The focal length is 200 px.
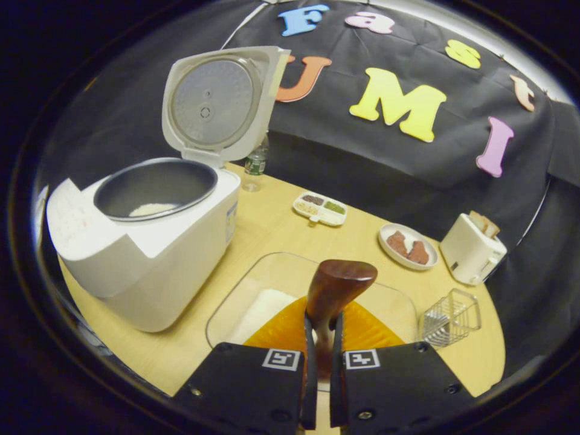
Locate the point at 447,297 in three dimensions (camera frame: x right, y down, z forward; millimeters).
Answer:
(262, 158, 224)

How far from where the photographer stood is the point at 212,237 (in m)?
0.239

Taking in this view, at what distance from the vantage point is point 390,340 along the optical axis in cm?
6.8

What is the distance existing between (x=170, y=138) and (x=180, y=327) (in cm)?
36.9

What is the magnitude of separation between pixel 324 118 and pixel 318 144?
0.127 metres

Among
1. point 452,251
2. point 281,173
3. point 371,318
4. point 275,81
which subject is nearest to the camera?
point 371,318

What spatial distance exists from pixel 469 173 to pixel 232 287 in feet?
3.017

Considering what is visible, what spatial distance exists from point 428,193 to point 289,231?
0.603 metres

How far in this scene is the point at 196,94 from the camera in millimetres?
241

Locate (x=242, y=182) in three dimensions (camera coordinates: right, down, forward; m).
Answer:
(-0.153, -0.126, 0.599)

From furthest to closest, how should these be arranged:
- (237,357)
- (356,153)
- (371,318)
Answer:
(356,153)
(371,318)
(237,357)

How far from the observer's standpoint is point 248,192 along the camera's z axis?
60.3 cm

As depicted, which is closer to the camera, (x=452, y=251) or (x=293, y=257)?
(x=293, y=257)

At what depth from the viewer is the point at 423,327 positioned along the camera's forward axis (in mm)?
220

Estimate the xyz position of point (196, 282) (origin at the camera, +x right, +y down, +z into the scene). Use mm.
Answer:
(-128, 95, 225)

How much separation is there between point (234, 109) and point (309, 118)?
20.77 inches

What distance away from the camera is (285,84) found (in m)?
0.636

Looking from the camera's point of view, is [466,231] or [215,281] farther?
[466,231]

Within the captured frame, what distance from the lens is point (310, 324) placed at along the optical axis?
0.322ft

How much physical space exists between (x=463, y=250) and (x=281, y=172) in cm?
74.8

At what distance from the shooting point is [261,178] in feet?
1.927

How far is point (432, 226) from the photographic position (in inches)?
26.86

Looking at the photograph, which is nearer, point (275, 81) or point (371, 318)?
point (371, 318)
